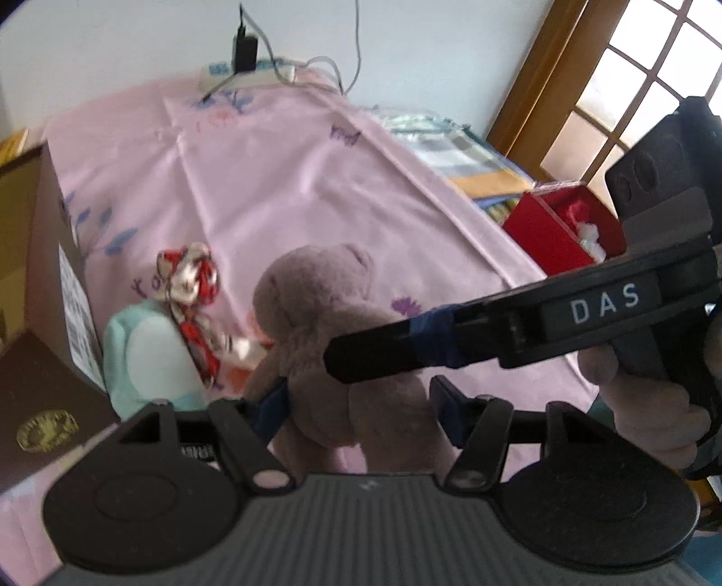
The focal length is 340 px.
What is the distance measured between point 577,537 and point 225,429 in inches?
3.22

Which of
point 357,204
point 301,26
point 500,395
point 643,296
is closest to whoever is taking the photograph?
point 643,296

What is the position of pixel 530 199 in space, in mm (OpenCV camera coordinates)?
(244, -152, 457)

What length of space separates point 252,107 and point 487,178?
1.539ft

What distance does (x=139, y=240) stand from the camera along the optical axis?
0.792 ft

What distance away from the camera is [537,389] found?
25.9cm

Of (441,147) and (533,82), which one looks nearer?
(441,147)

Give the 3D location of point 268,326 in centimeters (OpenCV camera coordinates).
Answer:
(-4.8, 1.3, 15.1)

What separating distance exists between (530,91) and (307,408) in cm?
146.0

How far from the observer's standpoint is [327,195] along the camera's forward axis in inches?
13.04

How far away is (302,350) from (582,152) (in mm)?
1458

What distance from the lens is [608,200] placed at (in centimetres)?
109.8

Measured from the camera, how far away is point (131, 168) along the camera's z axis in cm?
28.9

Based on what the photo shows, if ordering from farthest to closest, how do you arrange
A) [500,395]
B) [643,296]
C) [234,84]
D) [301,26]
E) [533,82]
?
[533,82], [301,26], [234,84], [500,395], [643,296]

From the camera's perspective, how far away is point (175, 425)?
0.242 ft

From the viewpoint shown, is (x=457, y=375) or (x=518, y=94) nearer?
(x=457, y=375)

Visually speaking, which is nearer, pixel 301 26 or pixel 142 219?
pixel 142 219

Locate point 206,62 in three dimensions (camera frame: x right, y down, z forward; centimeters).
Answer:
(-31.4, -45.0, 46.3)

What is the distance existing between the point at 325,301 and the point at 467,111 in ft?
3.99

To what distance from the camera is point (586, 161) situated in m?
1.10

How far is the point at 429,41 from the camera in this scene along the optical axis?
2.337 ft

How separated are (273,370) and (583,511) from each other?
125 mm

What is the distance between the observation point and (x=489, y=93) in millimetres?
1044
